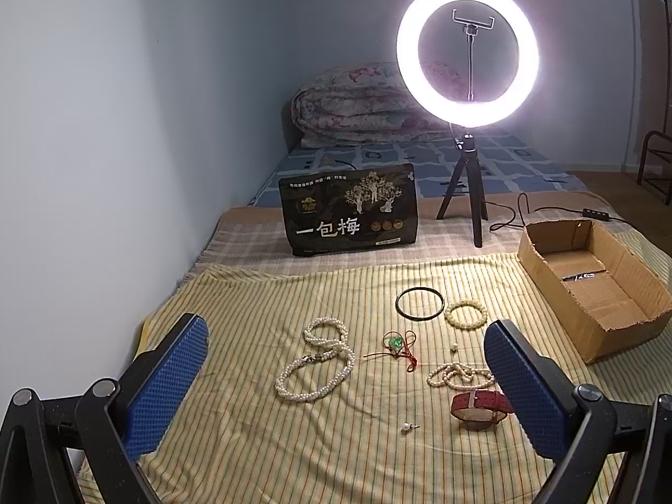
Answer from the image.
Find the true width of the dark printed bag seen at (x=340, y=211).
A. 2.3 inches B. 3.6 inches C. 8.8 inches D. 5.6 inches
D.

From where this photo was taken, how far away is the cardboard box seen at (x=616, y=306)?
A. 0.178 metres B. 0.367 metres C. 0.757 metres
B.

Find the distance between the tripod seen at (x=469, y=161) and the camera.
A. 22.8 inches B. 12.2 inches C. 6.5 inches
A.

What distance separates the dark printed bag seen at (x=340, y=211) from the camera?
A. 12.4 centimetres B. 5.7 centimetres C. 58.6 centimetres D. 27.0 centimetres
C.

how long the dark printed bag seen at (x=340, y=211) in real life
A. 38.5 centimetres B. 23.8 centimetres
B.

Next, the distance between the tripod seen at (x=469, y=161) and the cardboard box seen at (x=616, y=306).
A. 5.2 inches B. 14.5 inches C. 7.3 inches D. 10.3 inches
B.

